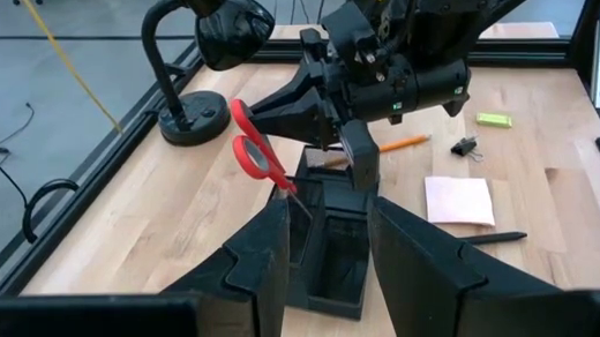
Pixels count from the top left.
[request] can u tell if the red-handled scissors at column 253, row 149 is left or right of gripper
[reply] left
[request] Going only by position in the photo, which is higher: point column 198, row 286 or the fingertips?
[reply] the fingertips
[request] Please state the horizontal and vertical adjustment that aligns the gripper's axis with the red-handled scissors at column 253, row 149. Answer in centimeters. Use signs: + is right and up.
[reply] -4.2, -5.6
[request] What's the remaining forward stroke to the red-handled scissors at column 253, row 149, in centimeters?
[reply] 19.8
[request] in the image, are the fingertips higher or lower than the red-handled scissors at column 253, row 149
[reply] lower
